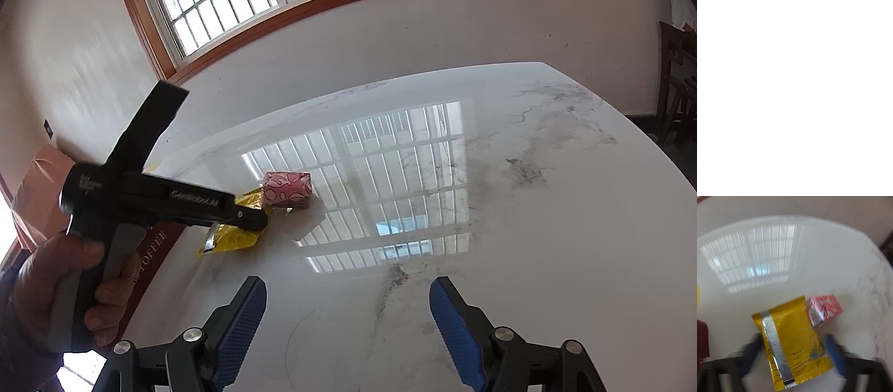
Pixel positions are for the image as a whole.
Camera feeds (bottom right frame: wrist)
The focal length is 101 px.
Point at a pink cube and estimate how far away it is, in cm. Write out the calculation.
Position in the image: (824, 309)
Edges: (815, 296), (828, 319)
Span in the image = √((828 - 815)² + (319 - 296)²) = 26 px
Real span ≈ 2.7 cm
Depth = focal length · real span / span in the image = 101 · 2.7 / 26 = 10.5 cm
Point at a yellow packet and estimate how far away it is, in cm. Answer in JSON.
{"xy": [792, 344], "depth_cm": 9.7}
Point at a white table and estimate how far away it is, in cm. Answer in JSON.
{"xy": [851, 275], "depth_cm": 17.5}
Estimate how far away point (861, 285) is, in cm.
16.9
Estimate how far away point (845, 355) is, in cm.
7.7
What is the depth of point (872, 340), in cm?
12.9
